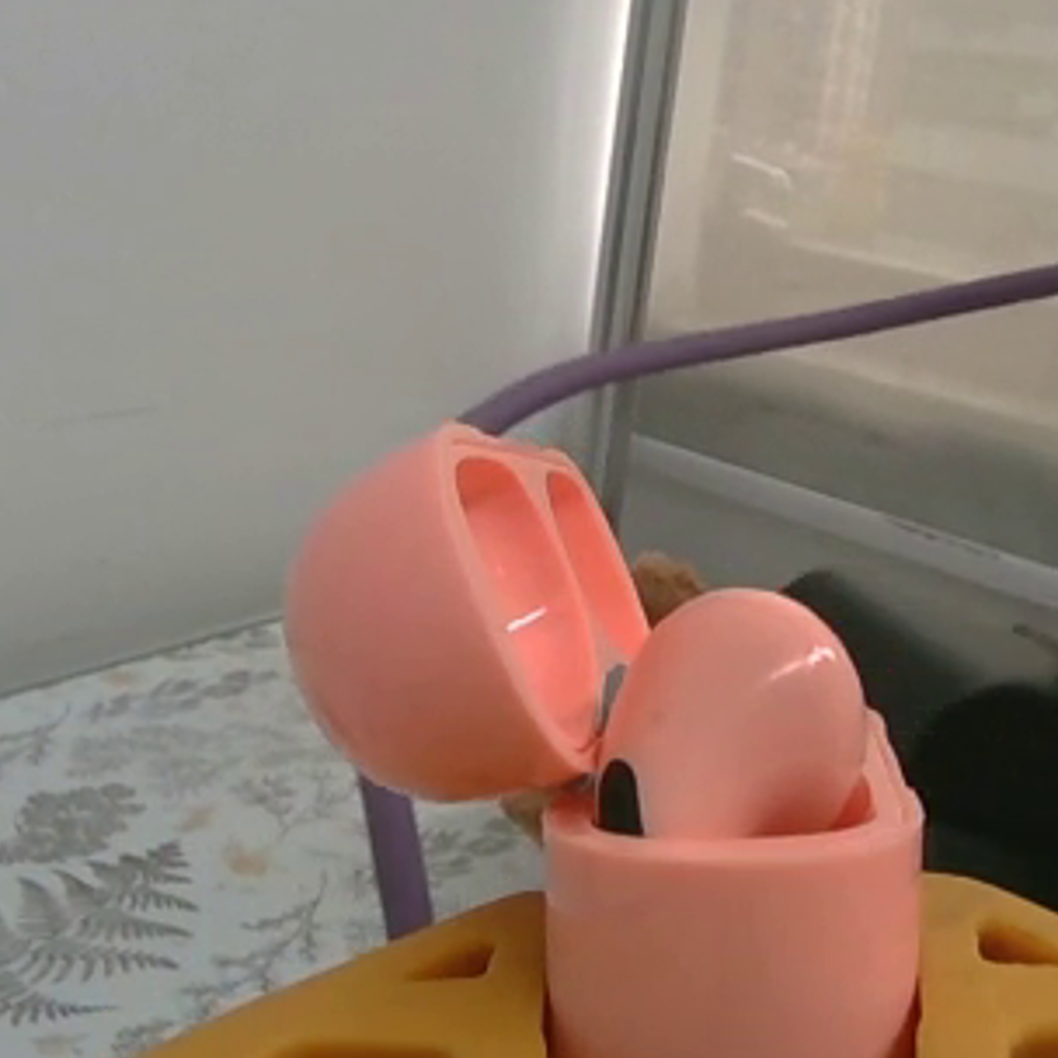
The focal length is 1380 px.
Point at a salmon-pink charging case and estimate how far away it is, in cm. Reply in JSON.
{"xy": [732, 972], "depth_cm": 6.8}
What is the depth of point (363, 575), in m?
0.074
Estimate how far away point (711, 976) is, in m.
0.068
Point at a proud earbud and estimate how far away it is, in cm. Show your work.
Position in the image: (739, 715)
Edge pixels: (610, 713), (868, 713)
Span in pixels = 868 − 610 = 258 px
True span ≈ 1.5 cm
Depth = focal length × true span / span in pixels = 1380 × 1.5 / 258 = 8.0 cm
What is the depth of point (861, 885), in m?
0.070
